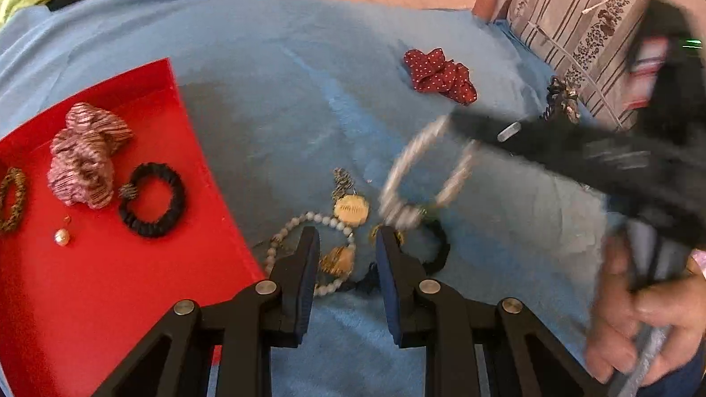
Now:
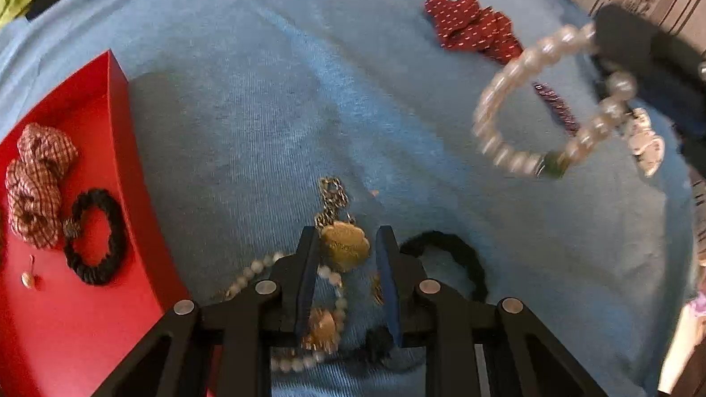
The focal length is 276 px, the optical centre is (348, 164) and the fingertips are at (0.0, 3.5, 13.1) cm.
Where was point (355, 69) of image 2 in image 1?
[355, 100]
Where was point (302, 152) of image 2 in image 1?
[319, 150]
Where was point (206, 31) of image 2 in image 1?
[239, 55]
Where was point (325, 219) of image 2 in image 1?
[338, 194]
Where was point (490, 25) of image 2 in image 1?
[451, 73]
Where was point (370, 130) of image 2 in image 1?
[367, 141]
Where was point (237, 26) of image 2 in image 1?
[264, 56]
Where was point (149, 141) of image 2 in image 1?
[202, 133]
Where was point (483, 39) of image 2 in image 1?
[445, 83]
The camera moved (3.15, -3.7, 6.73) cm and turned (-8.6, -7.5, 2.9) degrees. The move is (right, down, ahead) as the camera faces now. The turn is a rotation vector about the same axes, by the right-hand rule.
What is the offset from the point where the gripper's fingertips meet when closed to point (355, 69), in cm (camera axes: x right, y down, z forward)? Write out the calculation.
Match in image 1: (355, 100)
Lens distortion: small
Without the rotation = (355, 100) rotated by (8.6, 7.5, -2.9) degrees = (388, 52)
Parallax in x = 388 − 355 = 33 px
Pixels from centre = 388 − 348 = 40 px
Depth = (focal length × move right − pixels from centre × move ahead) ÷ parallax = (276 × 3.15 − 40 × 6.73) ÷ 33 = (869.4 − 269.2) ÷ 33 = 600.2 ÷ 33 = 18.2 cm
Right of the camera ≈ 0.5 cm
Down from the camera ≈ -6.5 cm
Offset = (right, down, depth) − fingertips = (0.5, -6.5, 18.2) − (0.0, 3.5, 13.1) = (0.5, -10.0, 5.1) cm
Between the fingers? no
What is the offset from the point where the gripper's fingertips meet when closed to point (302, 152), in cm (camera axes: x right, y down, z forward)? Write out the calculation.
Match in image 1: (319, 150)
Lens distortion: small
Without the rotation = (319, 150) rotated by (8.6, 7.5, -2.9) degrees = (353, 109)
Parallax in x = 353 − 302 = 51 px
Pixels from centre = 353 − 348 = 5 px
Depth = (focal length × move right − pixels from centre × move ahead) ÷ parallax = (276 × 3.15 − 5 × 6.73) ÷ 51 = (869.4 − 33.65) ÷ 51 = 835.75 ÷ 51 = 16.4 cm
Right of the camera = (x − centre x) × depth ÷ focal length = (302 − 348) × 16.4 ÷ 276 = -2.7 cm
Down from the camera = (y − centre y) × depth ÷ focal length = (152 − 164) × 16.4 ÷ 276 = -0.7 cm
Offset = (right, down, depth) − fingertips = (-2.7, -0.7, 16.4) − (0.0, 3.5, 13.1) = (-2.7, -4.2, 3.3) cm
Between the fingers? no
